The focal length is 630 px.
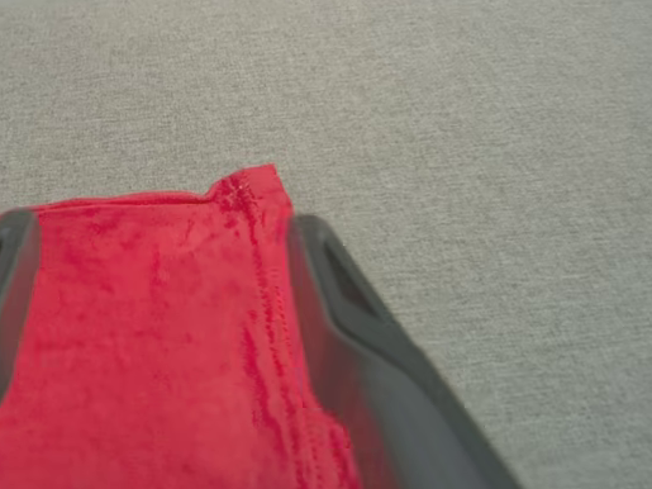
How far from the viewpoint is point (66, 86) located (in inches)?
10.41

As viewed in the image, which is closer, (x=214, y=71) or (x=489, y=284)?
(x=489, y=284)

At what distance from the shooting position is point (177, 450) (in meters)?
0.173

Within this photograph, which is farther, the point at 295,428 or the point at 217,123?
the point at 217,123

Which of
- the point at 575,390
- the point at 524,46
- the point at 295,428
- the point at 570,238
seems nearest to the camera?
the point at 295,428

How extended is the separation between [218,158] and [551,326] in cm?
12.3

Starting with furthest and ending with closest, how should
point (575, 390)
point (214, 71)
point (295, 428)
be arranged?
point (214, 71) → point (575, 390) → point (295, 428)

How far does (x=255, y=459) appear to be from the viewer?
175 mm

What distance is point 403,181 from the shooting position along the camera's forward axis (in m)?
0.248

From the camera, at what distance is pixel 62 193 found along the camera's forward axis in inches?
8.69

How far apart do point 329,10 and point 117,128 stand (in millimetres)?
142

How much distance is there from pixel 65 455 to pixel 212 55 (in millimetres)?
197

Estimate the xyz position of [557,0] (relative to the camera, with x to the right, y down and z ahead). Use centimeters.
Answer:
(11.7, -12.7, 35.4)

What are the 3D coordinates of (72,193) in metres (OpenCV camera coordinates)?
(-0.094, -0.018, 0.221)

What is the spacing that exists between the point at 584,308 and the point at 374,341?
6.18 inches

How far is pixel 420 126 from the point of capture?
0.270 metres

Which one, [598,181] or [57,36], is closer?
[598,181]

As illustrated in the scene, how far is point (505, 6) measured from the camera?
34.5 cm

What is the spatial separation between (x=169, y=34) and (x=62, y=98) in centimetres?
7.2

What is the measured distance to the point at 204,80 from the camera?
0.906 ft

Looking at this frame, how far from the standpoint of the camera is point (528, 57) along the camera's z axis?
31.2 cm

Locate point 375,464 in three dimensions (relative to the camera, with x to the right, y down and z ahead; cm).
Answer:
(0.5, 2.5, 7.8)

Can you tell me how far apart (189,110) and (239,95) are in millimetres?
24
